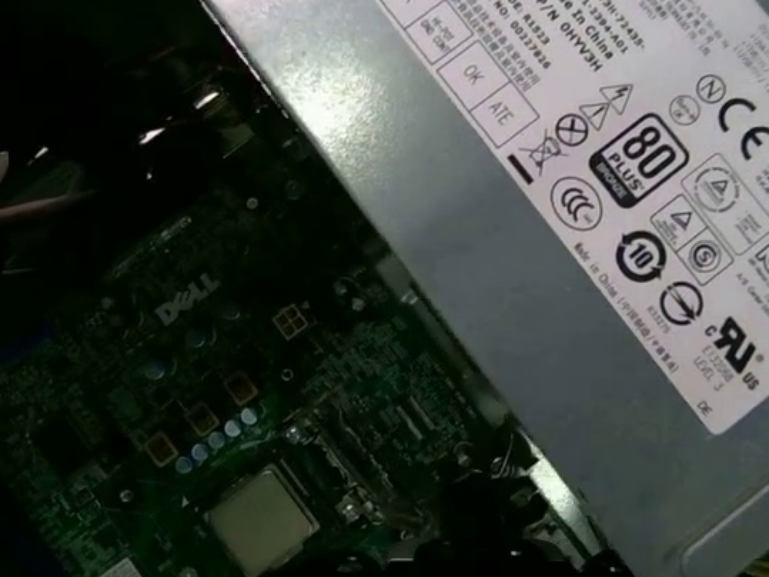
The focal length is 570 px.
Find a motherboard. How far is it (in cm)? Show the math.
Location: (233, 410)
Endpoints: (48, 545), (402, 287)
Size in pixels = sqrt((402 - 48)^2 + (545 - 287)^2) = 438 px
Actual size ≈ 16.5 cm
Distance from the camera = focal length * actual size / size in pixels = 570 * 16.5 / 438 = 21.5 cm
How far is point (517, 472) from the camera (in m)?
0.216
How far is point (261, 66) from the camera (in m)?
0.078
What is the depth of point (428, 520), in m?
0.214
